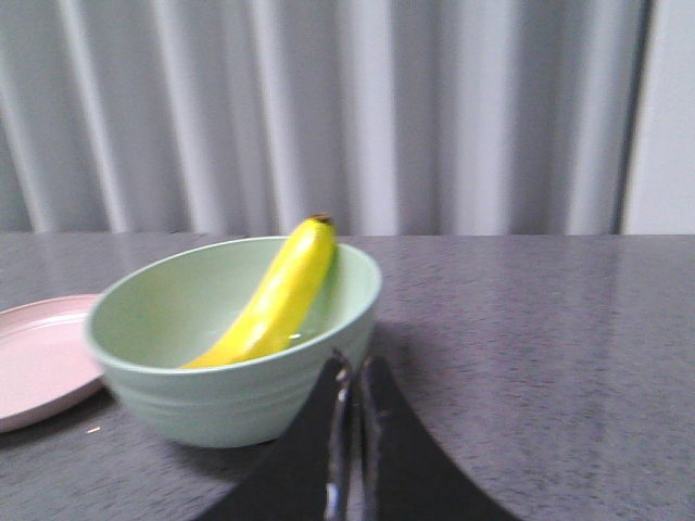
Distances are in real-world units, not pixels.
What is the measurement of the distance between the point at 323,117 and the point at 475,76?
196 mm

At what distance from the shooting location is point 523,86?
617 mm

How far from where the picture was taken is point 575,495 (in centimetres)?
30.0

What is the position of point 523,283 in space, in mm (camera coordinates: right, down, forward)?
(177, 36, 548)

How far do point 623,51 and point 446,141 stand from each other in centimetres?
21.2

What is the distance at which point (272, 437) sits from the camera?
32.4 cm

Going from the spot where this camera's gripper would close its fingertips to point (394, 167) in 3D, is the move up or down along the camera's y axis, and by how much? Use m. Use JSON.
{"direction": "up", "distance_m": 0.136}

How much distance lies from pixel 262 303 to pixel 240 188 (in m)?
0.412

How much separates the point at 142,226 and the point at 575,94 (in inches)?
24.94

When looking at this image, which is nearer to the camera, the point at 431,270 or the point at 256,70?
the point at 431,270

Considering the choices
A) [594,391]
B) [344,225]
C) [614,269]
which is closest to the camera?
[594,391]

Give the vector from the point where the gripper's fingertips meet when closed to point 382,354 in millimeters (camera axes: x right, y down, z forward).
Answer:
(25, 57, 332)

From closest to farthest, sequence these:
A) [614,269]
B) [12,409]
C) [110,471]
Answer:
[110,471], [12,409], [614,269]

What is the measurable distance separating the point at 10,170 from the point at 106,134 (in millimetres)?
226

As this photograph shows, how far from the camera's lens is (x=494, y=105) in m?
0.630

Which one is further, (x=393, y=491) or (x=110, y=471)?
(x=110, y=471)

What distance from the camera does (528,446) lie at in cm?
33.8

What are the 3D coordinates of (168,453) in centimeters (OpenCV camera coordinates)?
(-12.2, 13.7, 35.9)

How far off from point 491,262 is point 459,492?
0.556 meters

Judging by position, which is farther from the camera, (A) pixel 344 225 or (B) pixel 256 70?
(A) pixel 344 225

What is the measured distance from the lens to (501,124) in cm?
63.3

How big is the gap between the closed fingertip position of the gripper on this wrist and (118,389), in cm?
23.8

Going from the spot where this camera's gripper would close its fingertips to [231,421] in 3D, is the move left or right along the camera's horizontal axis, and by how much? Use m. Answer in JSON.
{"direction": "left", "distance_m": 0.068}

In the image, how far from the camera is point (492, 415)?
36.8cm

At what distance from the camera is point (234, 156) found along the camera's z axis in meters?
0.757

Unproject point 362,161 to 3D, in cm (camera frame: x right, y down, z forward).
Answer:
(1.4, -11.6, 70.1)

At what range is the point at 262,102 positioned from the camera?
0.697 meters
